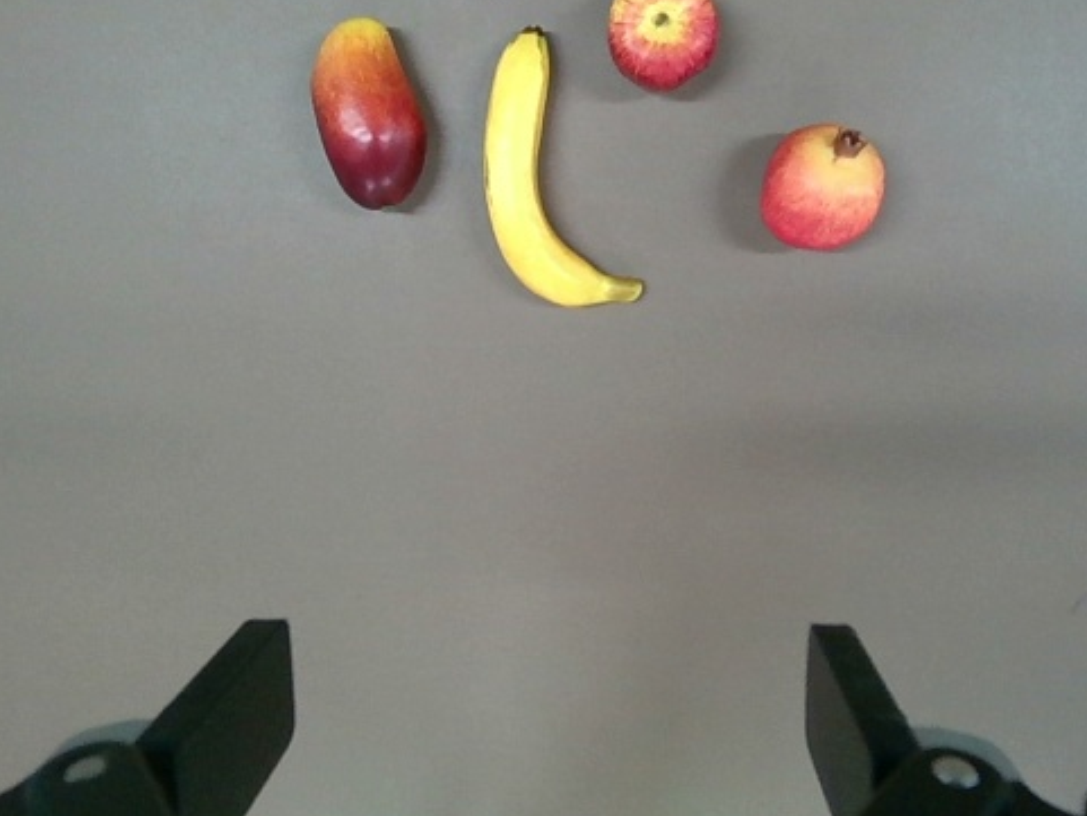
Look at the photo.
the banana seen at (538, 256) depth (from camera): 583 mm.
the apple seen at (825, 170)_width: 71 mm.
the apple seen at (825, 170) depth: 529 mm.
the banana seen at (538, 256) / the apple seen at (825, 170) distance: 191 mm.
